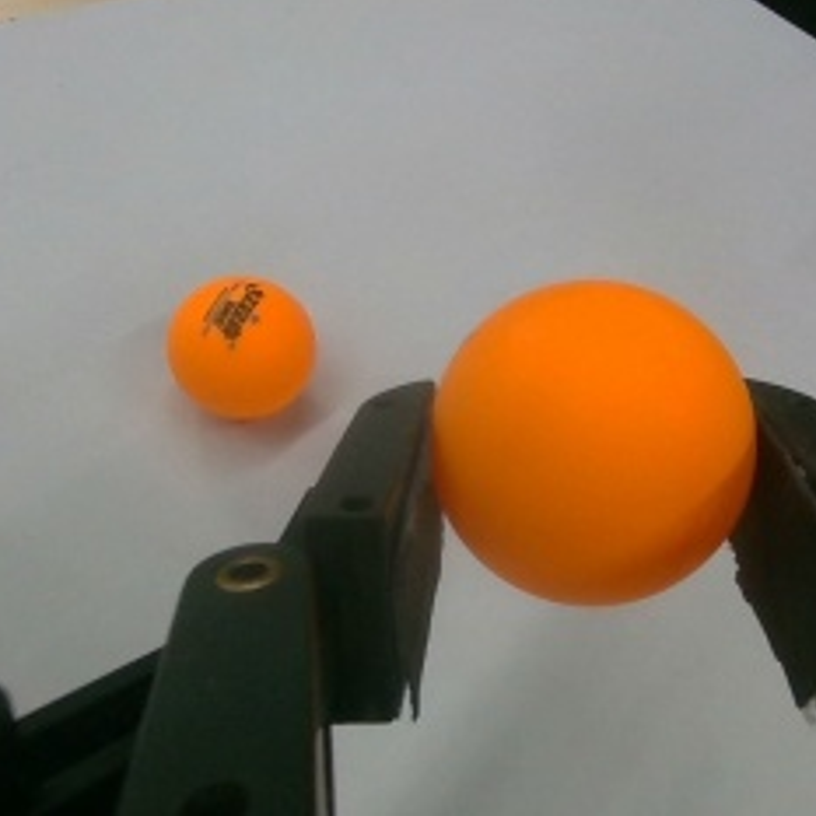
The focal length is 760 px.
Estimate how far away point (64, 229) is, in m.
0.249
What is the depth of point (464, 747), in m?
0.189
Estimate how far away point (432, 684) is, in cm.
19.6
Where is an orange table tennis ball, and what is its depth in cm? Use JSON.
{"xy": [597, 450], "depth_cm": 7.1}
